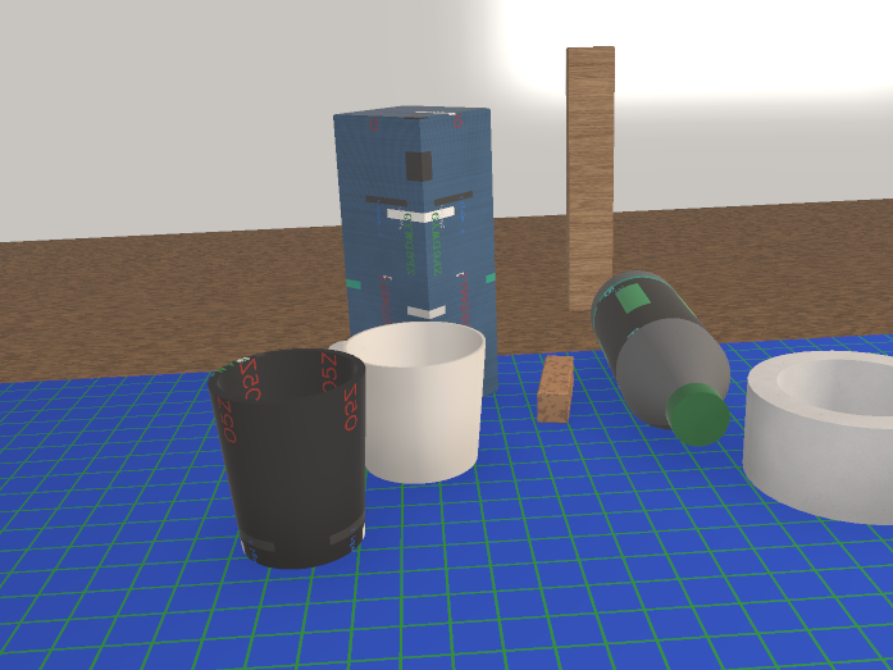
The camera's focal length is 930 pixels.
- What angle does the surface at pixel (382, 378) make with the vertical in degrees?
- about 5°
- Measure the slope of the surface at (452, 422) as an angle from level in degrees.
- about 84°
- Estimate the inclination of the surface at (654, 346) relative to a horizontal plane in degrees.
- about 40°
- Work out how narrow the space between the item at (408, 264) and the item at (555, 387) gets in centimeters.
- about 3.0 cm
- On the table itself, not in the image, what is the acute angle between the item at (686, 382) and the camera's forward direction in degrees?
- about 1°
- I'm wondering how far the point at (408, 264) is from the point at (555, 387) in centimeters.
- about 11.4 cm
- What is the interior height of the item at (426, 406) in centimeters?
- about 5.9 cm
